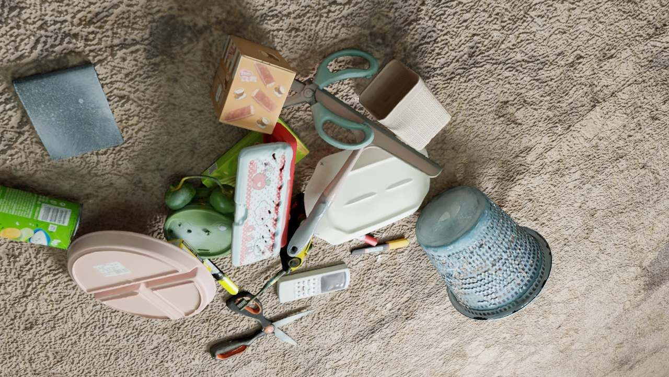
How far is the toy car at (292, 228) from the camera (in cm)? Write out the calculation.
Edge pixels: (303, 193), (285, 271)
True size across the line of sight ~ 14.0 cm
Size in pixels = sqrt((303 - 285)**2 + (271 - 193)**2) = 80 px
Focal length ~ 480 px
Distance = focal length * true size / size in pixels = 480 * 14.0 / 80 = 84.0 cm
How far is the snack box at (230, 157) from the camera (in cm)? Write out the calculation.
Edge pixels: (201, 181), (297, 136)
True size across the line of sight ~ 16.8 cm
Size in pixels = sqrt((297 - 201)**2 + (181 - 136)**2) = 106 px
Distance = focal length * true size / size in pixels = 480 * 16.8 / 106 = 76.1 cm
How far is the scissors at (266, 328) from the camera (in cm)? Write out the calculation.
Edge pixels: (210, 352), (311, 310)
True size across the line of sight ~ 22.2 cm
Size in pixels = sqrt((311 - 210)**2 + (352 - 310)**2) = 109 px
Distance = focal length * true size / size in pixels = 480 * 22.2 / 109 = 97.8 cm
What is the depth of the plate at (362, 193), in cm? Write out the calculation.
Edge pixels: (303, 192), (427, 192)
True size across the line of sight ~ 21.3 cm
Size in pixels = 427 - 303 = 124 px
Distance = focal length * true size / size in pixels = 480 * 21.3 / 124 = 82.5 cm
